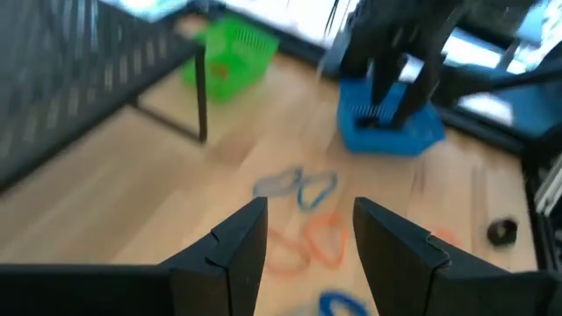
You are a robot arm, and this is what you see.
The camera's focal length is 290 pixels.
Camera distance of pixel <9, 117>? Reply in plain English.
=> Looks like 18.8 centimeters.
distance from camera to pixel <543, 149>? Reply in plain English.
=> Around 48.6 centimeters.
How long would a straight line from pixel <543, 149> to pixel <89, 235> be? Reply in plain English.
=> Straight line: 68.8 centimeters.
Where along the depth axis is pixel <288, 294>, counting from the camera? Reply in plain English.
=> Pixel <288, 294> sits about 30.0 centimeters away.
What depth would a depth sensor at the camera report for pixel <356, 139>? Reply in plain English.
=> The depth is 41.4 centimeters.
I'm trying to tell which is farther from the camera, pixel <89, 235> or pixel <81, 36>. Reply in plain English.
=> Pixel <89, 235> sits farther back.
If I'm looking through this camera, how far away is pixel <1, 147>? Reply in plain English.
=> 17.3 centimeters from the camera.
